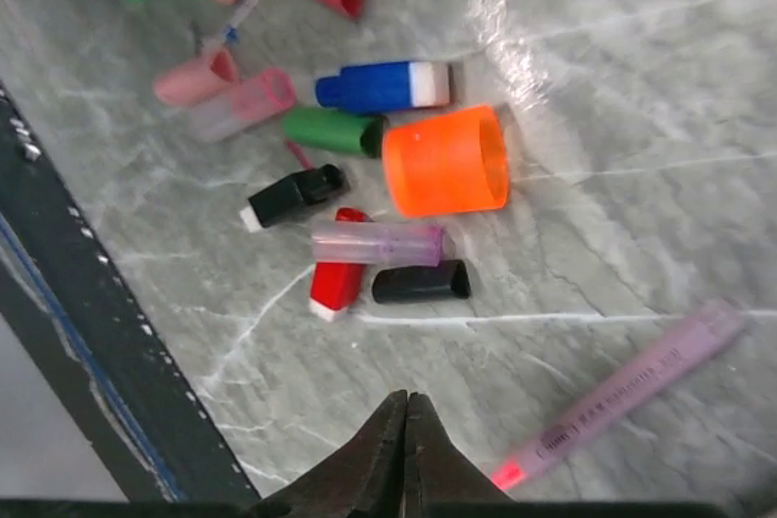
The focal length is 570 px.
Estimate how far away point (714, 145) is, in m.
0.13
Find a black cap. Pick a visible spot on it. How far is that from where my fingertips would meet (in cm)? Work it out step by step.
Where the fingertips would meet: pixel (406, 406), depth ≈ 14.9 cm
Black cap: pixel (405, 284), depth ≈ 18.0 cm
Ahead = object depth - fingertip depth = 18.0 - 14.9 = 3.1 cm
Right of the fingertips ≈ -0.1 cm
Down from the fingertips ≈ -3.5 cm
Straight-line distance = √(ahead² + right² + down²) = √(3.1² + (-0.1)² + (-3.5)²) = 4.7 cm
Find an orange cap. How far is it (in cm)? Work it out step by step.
Location: (446, 162)
Edges: (385, 174), (506, 154)
Size in pixels = √((506 - 385)² + (174 - 154)²) = 123 px
Real size ≈ 3.4 cm
Depth = focal length × real size / size in pixels = 570 × 3.4 / 123 = 15.8 cm
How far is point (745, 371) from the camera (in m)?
0.15
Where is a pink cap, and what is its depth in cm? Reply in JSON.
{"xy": [205, 75], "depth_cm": 18.5}
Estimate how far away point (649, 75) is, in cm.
13.4
